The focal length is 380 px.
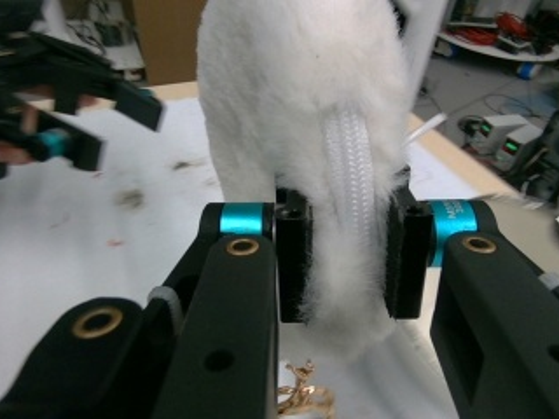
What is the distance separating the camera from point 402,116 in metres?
0.10

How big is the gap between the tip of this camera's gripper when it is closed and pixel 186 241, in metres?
0.24

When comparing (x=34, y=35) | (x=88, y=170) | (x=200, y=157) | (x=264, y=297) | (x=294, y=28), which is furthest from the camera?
(x=200, y=157)

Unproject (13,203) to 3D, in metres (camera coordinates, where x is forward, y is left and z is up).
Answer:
(0.355, 0.236, 0.006)

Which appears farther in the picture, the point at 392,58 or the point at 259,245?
the point at 392,58

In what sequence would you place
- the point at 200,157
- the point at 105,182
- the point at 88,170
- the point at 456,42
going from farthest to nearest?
the point at 456,42, the point at 200,157, the point at 105,182, the point at 88,170

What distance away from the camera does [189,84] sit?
557mm

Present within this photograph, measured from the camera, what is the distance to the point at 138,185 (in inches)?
15.01

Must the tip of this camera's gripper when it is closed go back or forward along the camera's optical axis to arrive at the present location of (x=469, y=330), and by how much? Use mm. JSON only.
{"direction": "back", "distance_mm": 42}

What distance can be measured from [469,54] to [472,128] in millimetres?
1372

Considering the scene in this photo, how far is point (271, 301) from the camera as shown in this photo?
0.06 meters

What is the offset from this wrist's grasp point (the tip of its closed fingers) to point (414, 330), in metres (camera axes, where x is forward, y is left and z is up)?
(0.089, -0.056, -0.059)

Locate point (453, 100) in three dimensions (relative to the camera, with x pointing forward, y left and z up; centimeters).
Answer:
(214.7, -102.1, 64.1)

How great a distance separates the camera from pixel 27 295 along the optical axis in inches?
11.26

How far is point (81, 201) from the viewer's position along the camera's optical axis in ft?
1.19

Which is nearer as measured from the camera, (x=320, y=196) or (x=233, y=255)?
(x=233, y=255)

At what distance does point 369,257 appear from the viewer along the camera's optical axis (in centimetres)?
9.7

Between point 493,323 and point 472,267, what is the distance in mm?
13

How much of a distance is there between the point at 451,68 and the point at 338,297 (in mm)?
2822

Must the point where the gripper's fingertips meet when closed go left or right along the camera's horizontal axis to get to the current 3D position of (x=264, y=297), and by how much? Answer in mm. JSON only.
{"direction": "left", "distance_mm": 20}

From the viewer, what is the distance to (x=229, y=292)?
62mm

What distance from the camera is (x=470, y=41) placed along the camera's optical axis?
8.398ft

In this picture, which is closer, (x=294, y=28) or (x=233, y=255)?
(x=233, y=255)

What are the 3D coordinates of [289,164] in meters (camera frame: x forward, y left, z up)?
(0.099, -0.003, 0.012)

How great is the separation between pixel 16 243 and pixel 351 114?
0.33 metres

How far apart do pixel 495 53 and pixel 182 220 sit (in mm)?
2839

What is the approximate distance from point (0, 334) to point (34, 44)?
197 millimetres
